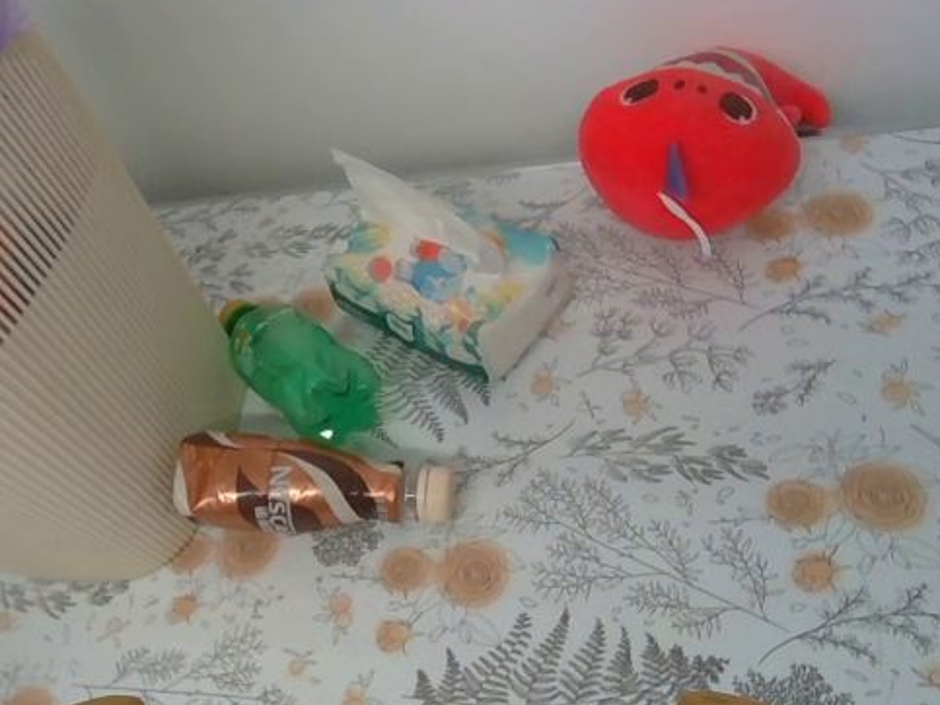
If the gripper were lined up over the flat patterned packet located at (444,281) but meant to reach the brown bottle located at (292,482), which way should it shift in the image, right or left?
Left

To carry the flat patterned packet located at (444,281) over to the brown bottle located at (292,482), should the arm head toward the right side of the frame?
No

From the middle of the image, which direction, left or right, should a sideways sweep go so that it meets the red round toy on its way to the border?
Right

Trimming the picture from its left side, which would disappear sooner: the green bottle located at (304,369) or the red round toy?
The green bottle

